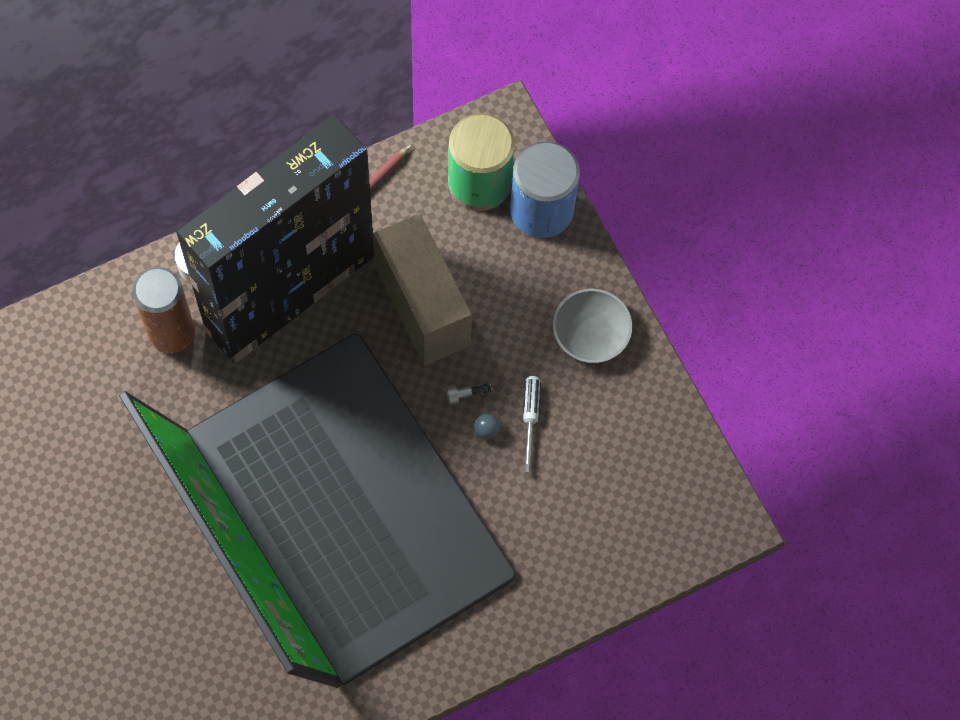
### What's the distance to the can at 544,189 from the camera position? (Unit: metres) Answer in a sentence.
Looking through the camera, the can at 544,189 is about 2.25 m away.

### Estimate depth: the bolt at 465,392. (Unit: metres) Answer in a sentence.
From where the picture was taken, the bolt at 465,392 is about 2.27 m away.

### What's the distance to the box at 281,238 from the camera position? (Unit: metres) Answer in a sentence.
The distance from the camera to the box at 281,238 is 2.10 m.

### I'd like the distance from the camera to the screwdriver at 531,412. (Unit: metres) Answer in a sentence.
In camera coordinates, the screwdriver at 531,412 has a depth of 2.26 m.

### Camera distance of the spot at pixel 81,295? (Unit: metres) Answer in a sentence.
The depth of the spot at pixel 81,295 is 2.31 m.

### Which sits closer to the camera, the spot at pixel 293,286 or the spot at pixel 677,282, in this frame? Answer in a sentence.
Looking at the spot at pixel 293,286 and the spot at pixel 677,282, the camera sits closer to the spot at pixel 293,286.

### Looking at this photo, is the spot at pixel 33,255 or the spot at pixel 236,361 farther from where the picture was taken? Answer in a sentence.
Depth comparison of the spot at pixel 33,255 and the spot at pixel 236,361: the farther is the spot at pixel 33,255.

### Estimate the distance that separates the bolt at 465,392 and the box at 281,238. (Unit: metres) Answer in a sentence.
The segment joining the bolt at 465,392 and the box at 281,238 has a length of 0.30 m.

